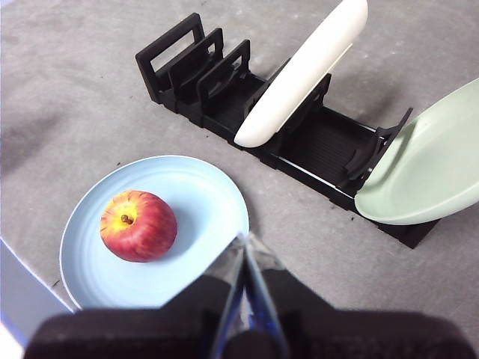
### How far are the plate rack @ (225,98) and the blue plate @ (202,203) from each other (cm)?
Roughly 17.6 cm

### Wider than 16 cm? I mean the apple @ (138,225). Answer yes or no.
No

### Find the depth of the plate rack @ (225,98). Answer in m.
Roughly 0.492 m

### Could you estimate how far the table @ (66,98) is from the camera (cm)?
Roughly 51.7 cm

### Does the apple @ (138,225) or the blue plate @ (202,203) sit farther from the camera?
The blue plate

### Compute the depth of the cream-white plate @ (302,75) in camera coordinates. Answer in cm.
Roughly 27.7 cm

